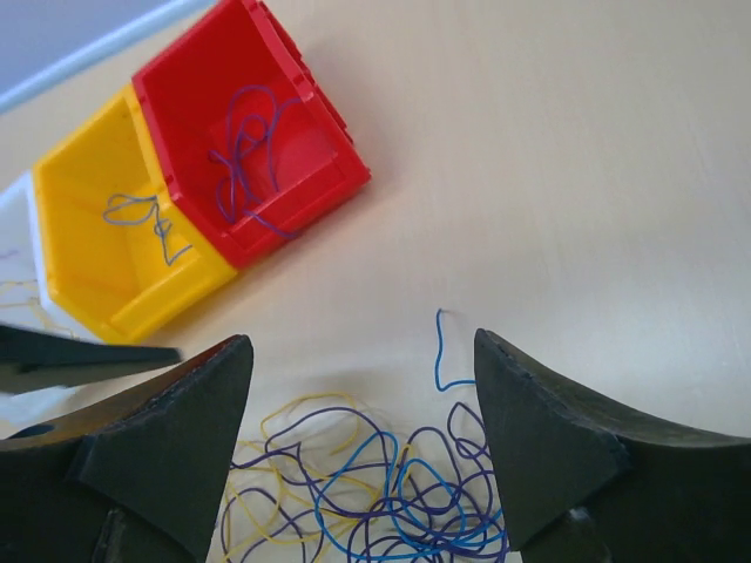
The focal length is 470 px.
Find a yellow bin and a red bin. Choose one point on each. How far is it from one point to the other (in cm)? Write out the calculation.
Yellow bin: pixel (110, 278), depth ≈ 38.4 cm
Red bin: pixel (259, 158), depth ≈ 39.4 cm
Gap across the image ≈ 15.9 cm
Depth gap = 39.4 - 38.4 = 1.0 cm
Distance = sqrt(gap across the image^2 + depth gap^2) = sqrt(15.9^2 + 1.0^2) = 15.9 cm
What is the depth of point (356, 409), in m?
0.306
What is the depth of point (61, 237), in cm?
36.3
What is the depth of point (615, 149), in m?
0.284
